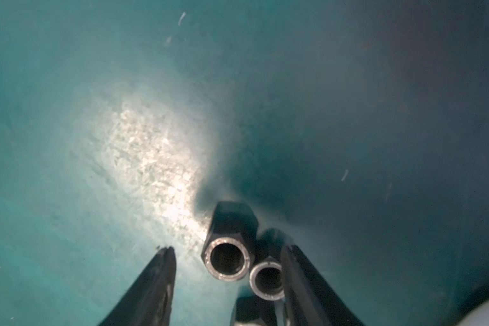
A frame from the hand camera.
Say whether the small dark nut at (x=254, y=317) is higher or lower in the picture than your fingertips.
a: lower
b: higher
a
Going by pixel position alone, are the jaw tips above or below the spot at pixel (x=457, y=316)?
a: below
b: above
b
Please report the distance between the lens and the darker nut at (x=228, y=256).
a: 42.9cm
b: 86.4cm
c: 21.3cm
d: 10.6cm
d
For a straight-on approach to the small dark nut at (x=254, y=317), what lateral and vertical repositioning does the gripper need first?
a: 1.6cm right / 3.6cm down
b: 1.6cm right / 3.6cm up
a
